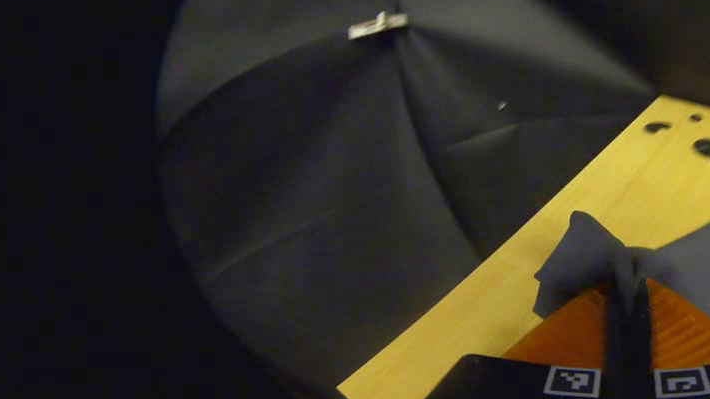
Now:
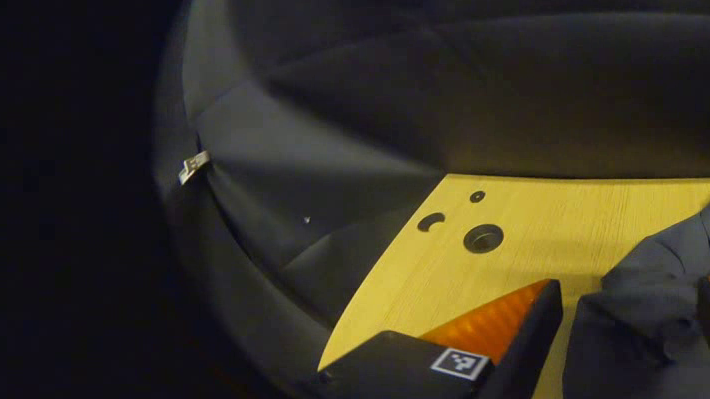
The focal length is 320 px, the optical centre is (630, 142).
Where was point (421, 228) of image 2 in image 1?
[647, 131]
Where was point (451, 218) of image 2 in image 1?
[675, 129]
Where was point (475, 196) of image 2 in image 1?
[694, 116]
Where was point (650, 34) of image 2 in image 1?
out of view
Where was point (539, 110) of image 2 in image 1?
out of view
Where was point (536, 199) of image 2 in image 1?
out of view
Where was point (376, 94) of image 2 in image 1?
[660, 12]
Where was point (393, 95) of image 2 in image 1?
[679, 18]
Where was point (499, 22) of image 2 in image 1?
out of view
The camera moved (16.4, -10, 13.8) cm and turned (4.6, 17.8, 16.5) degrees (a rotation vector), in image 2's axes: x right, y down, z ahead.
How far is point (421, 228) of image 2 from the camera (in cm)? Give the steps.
Match in image 1: (647, 131)
Lens distortion: too large to triangulate
Depth by eye ≈ 37.2 cm
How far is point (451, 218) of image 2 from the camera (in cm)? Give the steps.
Match in image 1: (675, 129)
Lens distortion: too large to triangulate
Depth by eye ≈ 39.4 cm
